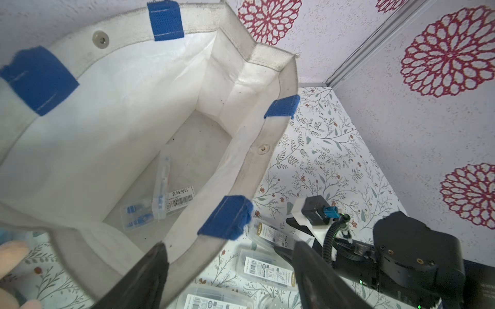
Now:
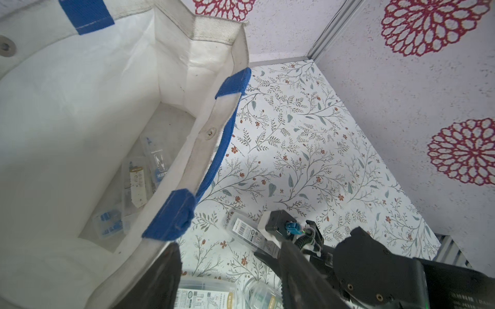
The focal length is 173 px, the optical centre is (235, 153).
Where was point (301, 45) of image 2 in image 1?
[322, 73]
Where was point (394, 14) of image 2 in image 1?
[414, 56]
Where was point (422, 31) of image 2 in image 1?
[440, 75]
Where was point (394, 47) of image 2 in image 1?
[412, 86]
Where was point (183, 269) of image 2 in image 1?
[203, 277]
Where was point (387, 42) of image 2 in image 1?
[406, 80]
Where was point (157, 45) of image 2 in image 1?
[209, 61]
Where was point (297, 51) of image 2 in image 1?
[317, 78]
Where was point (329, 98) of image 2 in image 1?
[345, 125]
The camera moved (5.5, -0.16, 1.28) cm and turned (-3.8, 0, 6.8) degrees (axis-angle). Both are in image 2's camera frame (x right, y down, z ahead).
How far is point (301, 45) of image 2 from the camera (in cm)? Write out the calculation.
Same point in image 1: (322, 73)
Lens distortion: small, but non-square pixels can throw off triangulation
Estimated depth ≈ 64.4 cm
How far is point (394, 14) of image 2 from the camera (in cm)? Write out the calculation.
Same point in image 1: (414, 56)
Lens distortion: small, but non-square pixels can throw off triangulation
Estimated depth ≈ 50.9 cm
